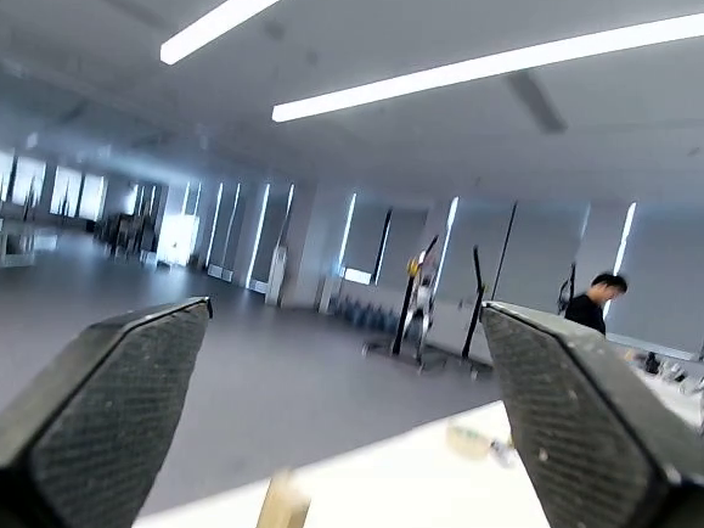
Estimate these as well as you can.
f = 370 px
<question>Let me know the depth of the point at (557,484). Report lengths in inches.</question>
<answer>2.4 inches.</answer>
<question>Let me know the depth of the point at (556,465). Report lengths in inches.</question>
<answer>2.4 inches.</answer>
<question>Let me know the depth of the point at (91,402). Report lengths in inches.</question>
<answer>2.2 inches.</answer>
